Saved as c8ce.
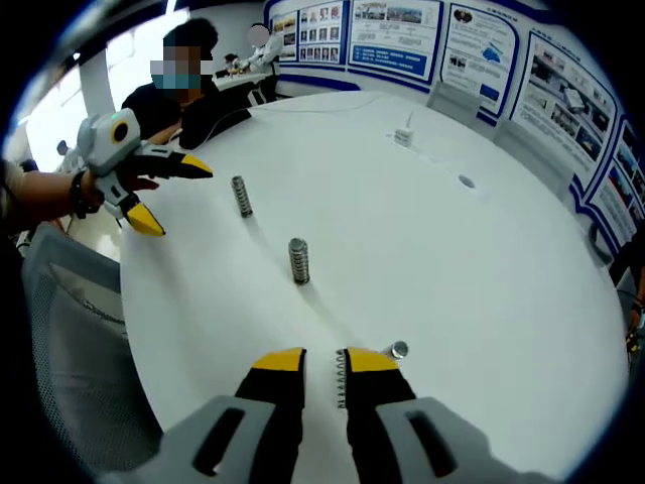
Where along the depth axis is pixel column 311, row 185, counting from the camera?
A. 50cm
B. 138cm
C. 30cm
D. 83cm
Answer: C.
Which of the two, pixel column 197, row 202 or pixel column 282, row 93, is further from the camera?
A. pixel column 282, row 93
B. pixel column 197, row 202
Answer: A.
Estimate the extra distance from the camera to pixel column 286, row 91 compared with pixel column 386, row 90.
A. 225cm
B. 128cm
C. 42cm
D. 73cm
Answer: B.
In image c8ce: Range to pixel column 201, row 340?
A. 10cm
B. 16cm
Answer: B.
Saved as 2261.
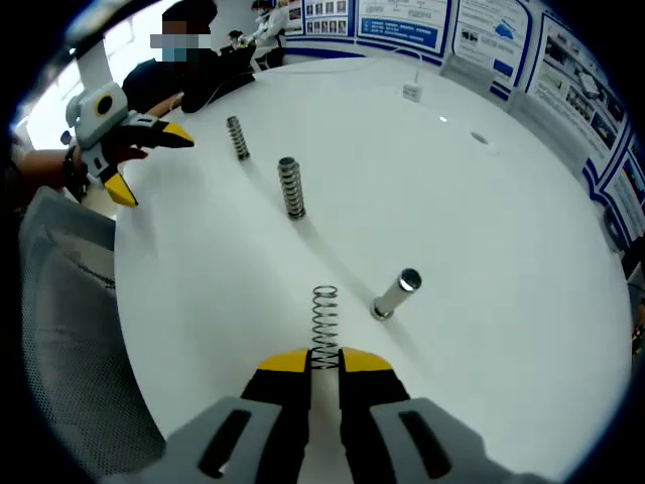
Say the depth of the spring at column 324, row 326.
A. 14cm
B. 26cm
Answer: A.
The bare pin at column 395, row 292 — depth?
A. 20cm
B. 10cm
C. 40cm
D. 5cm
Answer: B.
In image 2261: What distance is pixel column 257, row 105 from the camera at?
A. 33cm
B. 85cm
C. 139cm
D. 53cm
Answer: A.
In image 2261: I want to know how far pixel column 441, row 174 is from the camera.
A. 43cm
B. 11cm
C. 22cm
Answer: C.
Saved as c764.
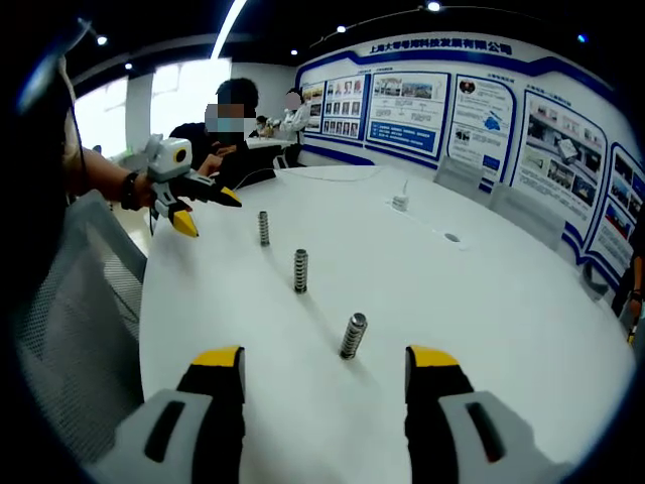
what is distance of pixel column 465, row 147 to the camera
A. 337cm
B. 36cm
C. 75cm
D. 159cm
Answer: D.
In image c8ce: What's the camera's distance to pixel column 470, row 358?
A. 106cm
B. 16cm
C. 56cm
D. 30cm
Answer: B.
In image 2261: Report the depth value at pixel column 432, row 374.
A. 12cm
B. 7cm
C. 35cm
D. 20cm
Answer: A.
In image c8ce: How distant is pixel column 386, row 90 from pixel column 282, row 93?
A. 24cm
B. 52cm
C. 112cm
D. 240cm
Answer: D.
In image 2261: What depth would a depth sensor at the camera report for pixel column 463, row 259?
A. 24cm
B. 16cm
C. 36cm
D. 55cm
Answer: B.
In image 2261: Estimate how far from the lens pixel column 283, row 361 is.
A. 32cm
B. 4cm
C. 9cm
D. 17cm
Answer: C.
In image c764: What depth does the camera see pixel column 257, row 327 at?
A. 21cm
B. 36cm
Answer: A.
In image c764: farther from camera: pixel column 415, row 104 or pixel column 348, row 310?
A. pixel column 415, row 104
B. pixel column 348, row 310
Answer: A.
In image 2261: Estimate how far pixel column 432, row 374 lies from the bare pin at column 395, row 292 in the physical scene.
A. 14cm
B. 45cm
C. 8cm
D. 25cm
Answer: C.
